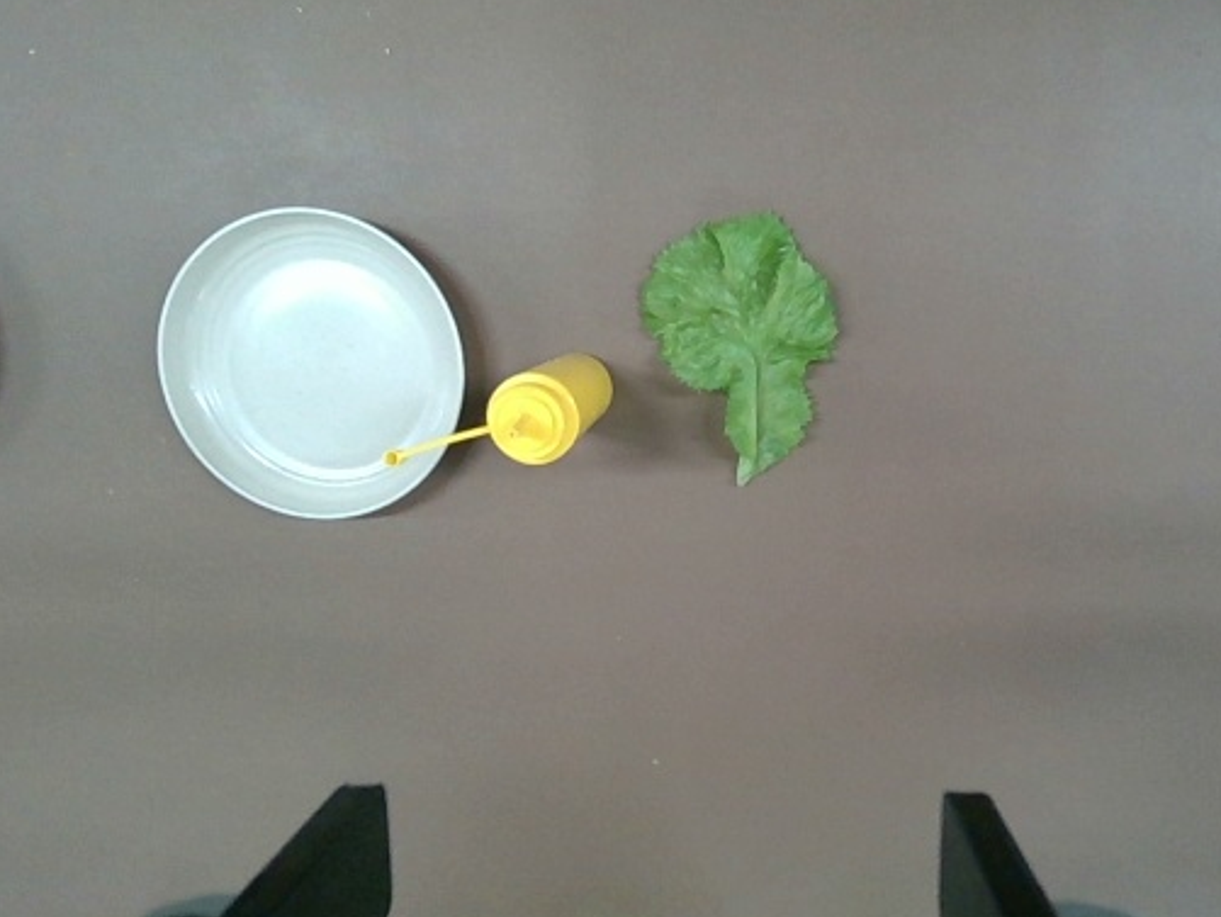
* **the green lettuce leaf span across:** 4.2 inches.
